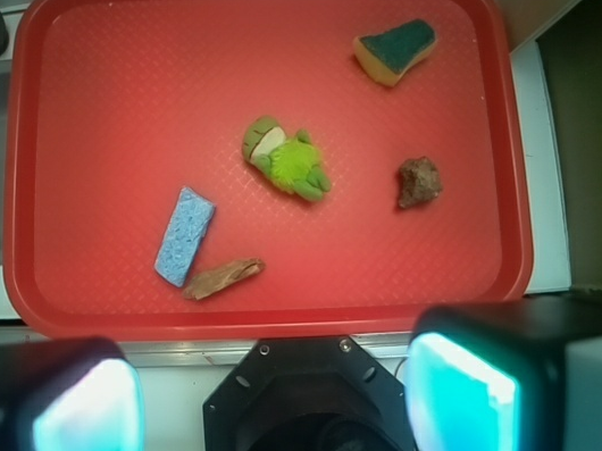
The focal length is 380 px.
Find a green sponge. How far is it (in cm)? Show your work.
Pixel: (398, 50)
Edges: (364, 72), (421, 19)
Size in the image = √((421 − 364)² + (72 − 19)²) = 78 px
True size ≈ 5.7 cm
Depth = focal length × true size ÷ size in the image = 380 × 5.7 ÷ 78 = 27.8 cm
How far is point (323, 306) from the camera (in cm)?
29.2
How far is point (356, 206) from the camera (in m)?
0.298
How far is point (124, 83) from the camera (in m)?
0.303
